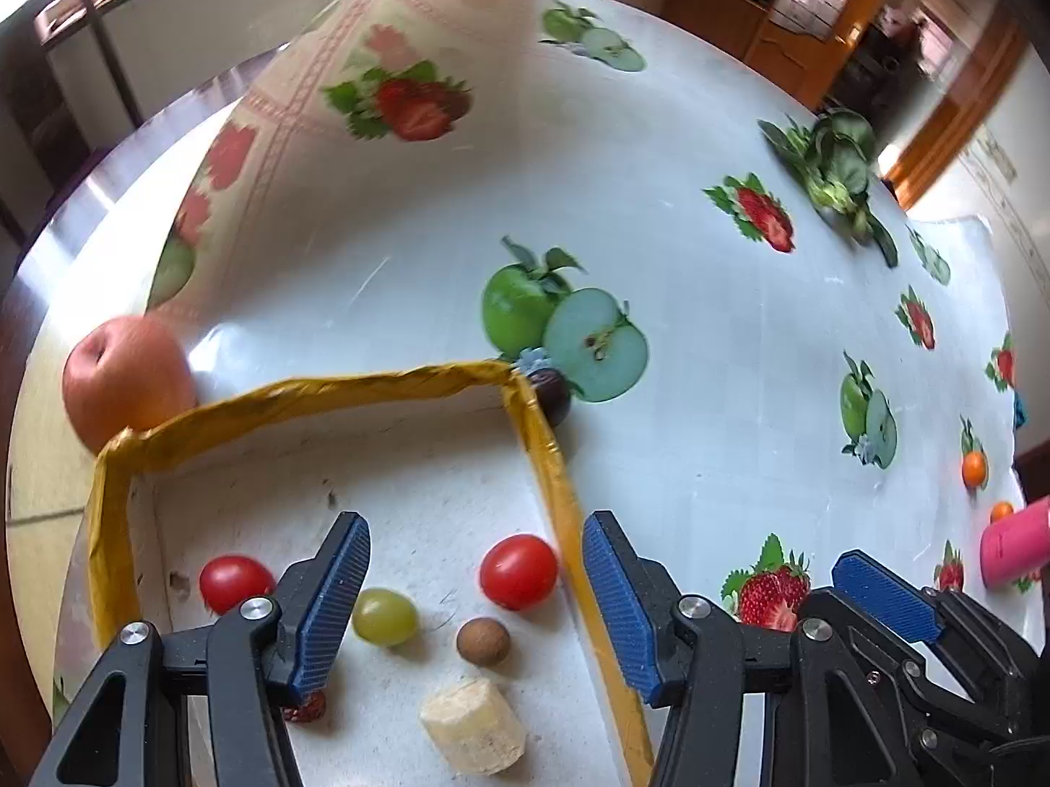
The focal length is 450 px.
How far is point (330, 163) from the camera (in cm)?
22.2
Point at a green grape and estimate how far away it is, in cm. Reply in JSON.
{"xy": [382, 614], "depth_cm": 15.4}
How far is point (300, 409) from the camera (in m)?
0.170
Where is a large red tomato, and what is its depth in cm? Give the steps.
Pixel: (518, 571)
Endpoints: (491, 600), (547, 543)
Size in the image = sqrt((547 - 491)^2 + (600 - 543)^2) = 80 px
Real size ≈ 3.1 cm
Distance from the camera = focal length * real size / size in the image = 450 * 3.1 / 80 = 17.4 cm
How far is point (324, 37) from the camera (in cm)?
17.9
